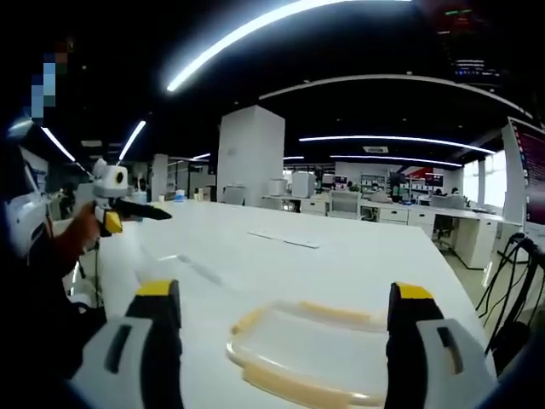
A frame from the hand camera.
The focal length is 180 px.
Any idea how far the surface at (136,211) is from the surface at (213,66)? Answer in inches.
Straight line: 110.3 inches.
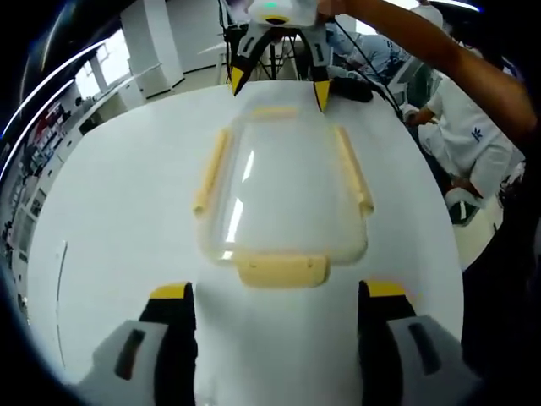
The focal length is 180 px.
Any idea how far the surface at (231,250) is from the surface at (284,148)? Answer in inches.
Straight line: 5.0 inches.
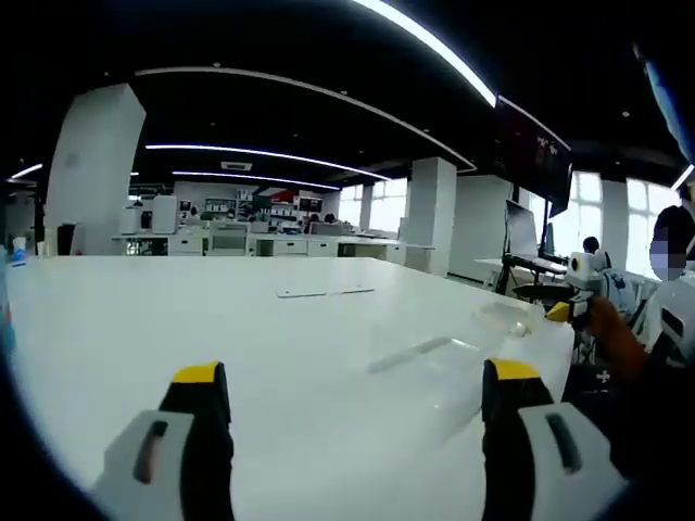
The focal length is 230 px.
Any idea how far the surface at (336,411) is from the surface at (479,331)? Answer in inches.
Straight line: 14.1 inches.
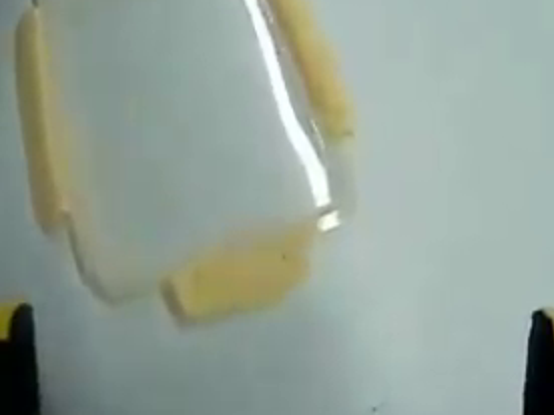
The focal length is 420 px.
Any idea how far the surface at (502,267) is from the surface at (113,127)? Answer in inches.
Straight line: 9.2 inches.
